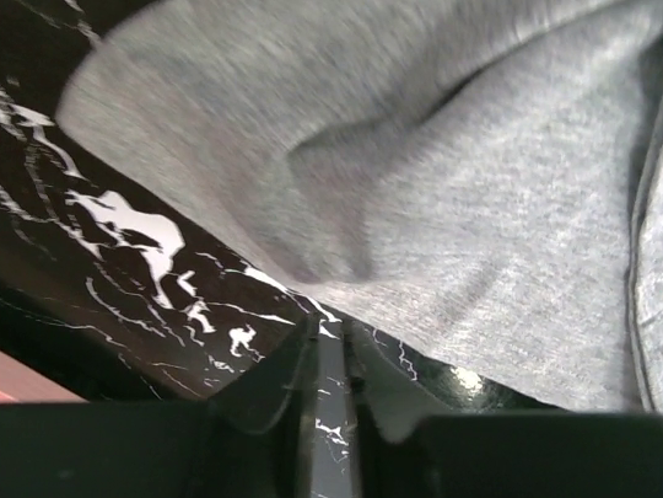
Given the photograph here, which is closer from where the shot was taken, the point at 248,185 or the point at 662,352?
the point at 248,185

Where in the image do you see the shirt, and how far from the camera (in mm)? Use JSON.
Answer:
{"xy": [458, 187], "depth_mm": 121}

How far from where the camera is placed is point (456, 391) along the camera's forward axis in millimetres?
86

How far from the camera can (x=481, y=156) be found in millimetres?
114

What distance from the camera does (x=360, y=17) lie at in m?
0.112

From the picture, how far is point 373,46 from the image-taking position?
0.381 ft

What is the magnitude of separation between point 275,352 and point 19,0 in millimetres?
108

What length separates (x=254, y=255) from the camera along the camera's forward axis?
158 millimetres

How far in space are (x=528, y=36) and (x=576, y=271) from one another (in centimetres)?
8.5

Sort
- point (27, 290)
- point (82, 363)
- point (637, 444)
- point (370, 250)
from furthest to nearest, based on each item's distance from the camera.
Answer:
point (82, 363) > point (27, 290) > point (370, 250) > point (637, 444)

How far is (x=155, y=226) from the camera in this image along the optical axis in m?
0.166

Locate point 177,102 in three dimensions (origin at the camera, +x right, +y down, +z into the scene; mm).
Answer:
(-39, -37, 123)

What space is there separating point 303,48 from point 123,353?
0.555ft

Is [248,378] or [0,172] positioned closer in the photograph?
[248,378]

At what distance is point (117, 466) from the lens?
0.038 metres

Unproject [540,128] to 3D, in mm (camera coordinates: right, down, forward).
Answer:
(49, -28, 112)

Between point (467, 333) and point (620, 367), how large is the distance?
62 millimetres

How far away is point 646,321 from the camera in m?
0.157
